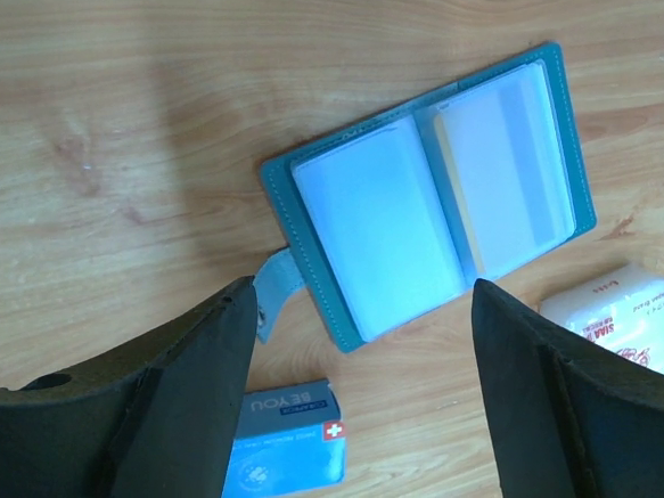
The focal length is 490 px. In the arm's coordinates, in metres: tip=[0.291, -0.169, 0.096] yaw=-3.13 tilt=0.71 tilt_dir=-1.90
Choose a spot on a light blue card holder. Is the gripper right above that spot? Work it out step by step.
Light blue card holder: pixel (431, 196)
Where the gripper would land: (315, 230)
Offset right in the picture ≈ 0.055 m
Offset up in the picture ≈ 0.013 m
Picture right, in the arm's axes = (cos(yaw), sin(yaw)) = (cos(-3.13), sin(-3.13)) = (-1.000, -0.012)
Picture up, in the arm's axes = (-sin(yaw), cos(yaw)) = (0.012, -1.000)
Move = offset right · picture right + offset up · picture up = 0.055 · (-1.000, -0.012) + 0.013 · (0.012, -1.000) = (-0.055, -0.014) m
New position = tip + move = (0.291, -0.169) + (-0.055, -0.014) = (0.236, -0.183) m
Distance to move = √((-0.055)² + (-0.014)²) = 0.057 m
Lined up (within 0.02 m)? 0.057 ≥ 0.02, so no
